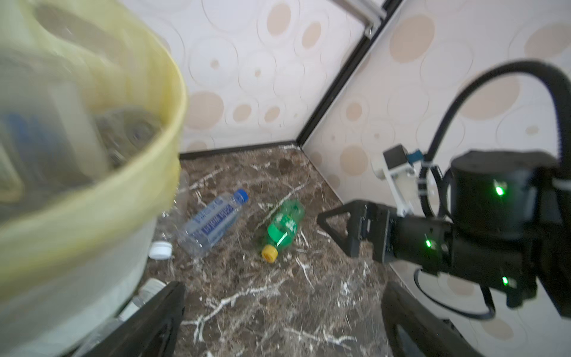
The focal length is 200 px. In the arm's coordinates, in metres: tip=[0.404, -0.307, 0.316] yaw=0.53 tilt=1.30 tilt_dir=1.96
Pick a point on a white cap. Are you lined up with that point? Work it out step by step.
White cap: at (161, 248)
Where the gripper would land if it went straight down: below the image
Offset right in the image ≈ -0.085 m
Offset up in the image ≈ 0.131 m
Image right, in the arm's axes = (cos(yaw), sin(yaw)) = (cos(0.53), sin(0.53)) = (0.863, 0.506)
Image up, in the arm's axes = (-sin(yaw), cos(yaw)) = (-0.506, 0.863)
Move = offset right · image right + offset up · image up = -0.085 · (0.863, 0.506) + 0.131 · (-0.506, 0.863) = (-0.140, 0.070) m
New position = tip + move = (0.404, -0.307) + (-0.140, 0.070) = (0.264, -0.237) m
Length of the move = √((-0.140)² + 0.070²) = 0.157 m
Lined up (within 0.02 m)? 0.157 ≥ 0.02, so no
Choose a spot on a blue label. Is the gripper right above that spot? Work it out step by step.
Blue label: at (217, 220)
Where the gripper would land if it went straight down: below the image
Offset right in the image ≈ -0.012 m
Offset up in the image ≈ 0.187 m
Image right, in the arm's axes = (cos(yaw), sin(yaw)) = (cos(0.53), sin(0.53)) = (0.863, 0.506)
Image up, in the arm's axes = (-sin(yaw), cos(yaw)) = (-0.506, 0.863)
Move = offset right · image right + offset up · image up = -0.012 · (0.863, 0.506) + 0.187 · (-0.506, 0.863) = (-0.105, 0.155) m
New position = tip + move = (0.404, -0.307) + (-0.105, 0.155) = (0.299, -0.152) m
Length of the move = √((-0.105)² + 0.155²) = 0.187 m
Lined up (within 0.02 m)? 0.187 ≥ 0.02, so no
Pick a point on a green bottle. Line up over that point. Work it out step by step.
Green bottle: at (282, 229)
Where the gripper would land if it went straight down: below the image
Offset right in the image ≈ 0.127 m
Offset up in the image ≈ 0.209 m
Image right, in the arm's axes = (cos(yaw), sin(yaw)) = (cos(0.53), sin(0.53)) = (0.863, 0.506)
Image up, in the arm's axes = (-sin(yaw), cos(yaw)) = (-0.506, 0.863)
Move = offset right · image right + offset up · image up = 0.127 · (0.863, 0.506) + 0.209 · (-0.506, 0.863) = (0.004, 0.245) m
New position = tip + move = (0.404, -0.307) + (0.004, 0.245) = (0.408, -0.062) m
Length of the move = √(0.004² + 0.245²) = 0.245 m
Lined up before the move (within 0.02 m)? 0.245 ≥ 0.02, so no
